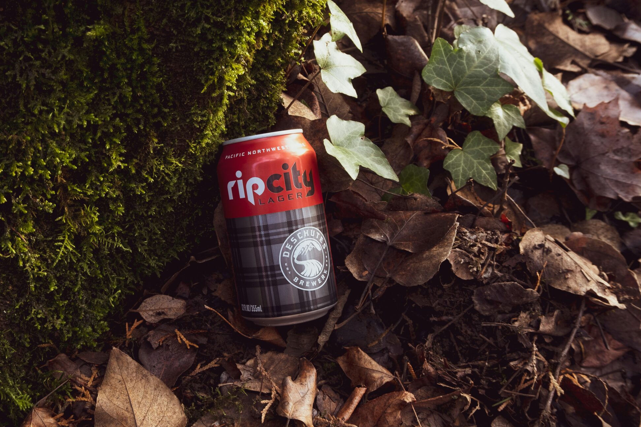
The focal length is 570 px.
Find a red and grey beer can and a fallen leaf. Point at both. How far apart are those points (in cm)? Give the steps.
Red and grey beer can: pixel (276, 228), depth ≈ 34.7 cm
Fallen leaf: pixel (136, 408), depth ≈ 31.9 cm
Offset in the image plane ≈ 12.9 cm
Depth offset = 34.7 - 31.9 = 2.8 cm
Straight-line distance = √(offset in the image plane² + depth offset²) = √(12.9² + 2.8²) = 13.2 cm
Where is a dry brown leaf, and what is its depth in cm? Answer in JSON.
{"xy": [567, 44], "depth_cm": 47.3}
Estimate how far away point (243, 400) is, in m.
0.332
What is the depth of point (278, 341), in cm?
36.1
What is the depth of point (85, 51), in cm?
29.0
